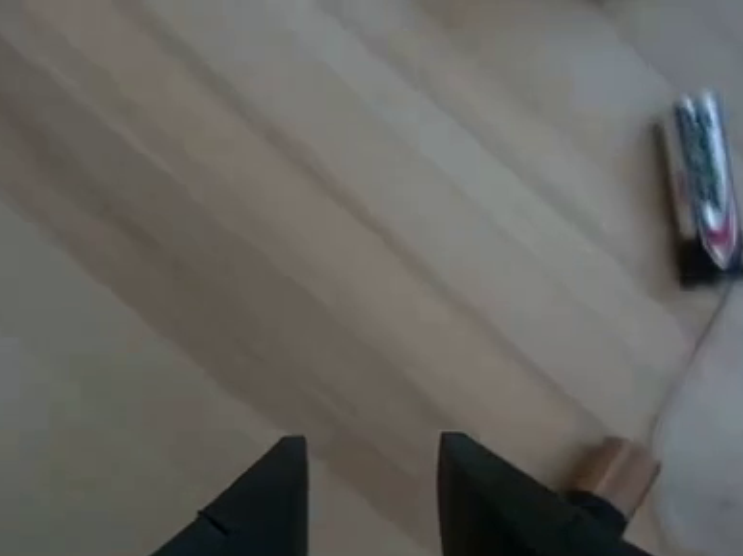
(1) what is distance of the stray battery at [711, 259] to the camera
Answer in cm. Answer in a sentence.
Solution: From the lens, the stray battery at [711, 259] is about 16 centimeters away.
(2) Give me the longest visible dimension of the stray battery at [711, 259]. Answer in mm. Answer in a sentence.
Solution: The real-world length of the stray battery at [711, 259] comes to approximately 51 millimeters.
